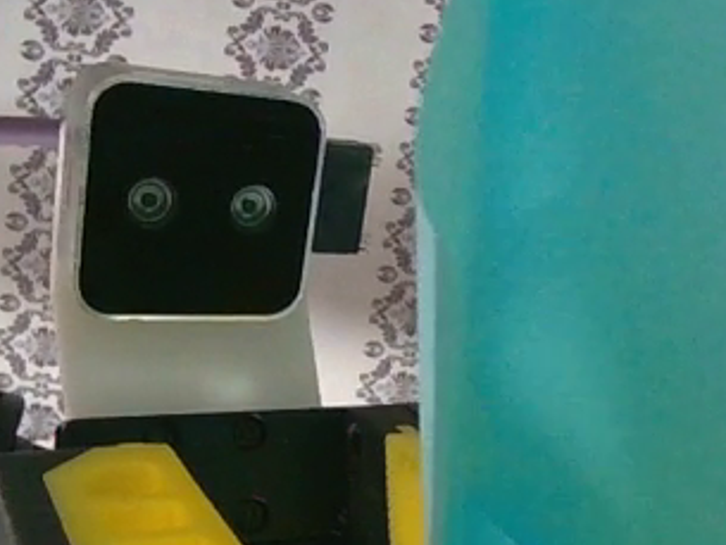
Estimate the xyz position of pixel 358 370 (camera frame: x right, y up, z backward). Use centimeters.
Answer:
(-0.3, -7.4, -71.7)

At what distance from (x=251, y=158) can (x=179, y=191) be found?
0.048ft

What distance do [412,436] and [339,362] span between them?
1.815 ft

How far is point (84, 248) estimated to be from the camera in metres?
0.18

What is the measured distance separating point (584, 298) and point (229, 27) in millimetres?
595

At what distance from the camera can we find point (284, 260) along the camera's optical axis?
7.33 inches

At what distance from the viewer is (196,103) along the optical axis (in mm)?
172

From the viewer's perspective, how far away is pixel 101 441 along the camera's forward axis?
16.1cm

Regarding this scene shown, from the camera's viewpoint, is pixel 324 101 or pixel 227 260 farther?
pixel 324 101

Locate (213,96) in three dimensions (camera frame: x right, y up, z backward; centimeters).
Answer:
(-2.7, 3.2, -17.2)

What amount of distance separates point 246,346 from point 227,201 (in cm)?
3.2

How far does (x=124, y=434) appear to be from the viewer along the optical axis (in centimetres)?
16.3

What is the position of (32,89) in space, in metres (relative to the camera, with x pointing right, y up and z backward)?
(-0.224, 0.125, -0.653)

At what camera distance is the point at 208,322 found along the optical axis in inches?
7.51

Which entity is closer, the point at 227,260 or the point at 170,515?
the point at 170,515

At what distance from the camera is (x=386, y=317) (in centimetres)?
71.0

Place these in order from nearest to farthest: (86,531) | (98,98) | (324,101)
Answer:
(86,531), (98,98), (324,101)

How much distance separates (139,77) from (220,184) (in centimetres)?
2.4

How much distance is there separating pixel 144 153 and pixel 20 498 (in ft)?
0.23

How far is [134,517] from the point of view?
0.407 feet

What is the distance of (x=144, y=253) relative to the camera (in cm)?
17.9

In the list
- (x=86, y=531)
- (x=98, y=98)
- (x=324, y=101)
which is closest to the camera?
(x=86, y=531)

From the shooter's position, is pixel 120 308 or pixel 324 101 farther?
pixel 324 101
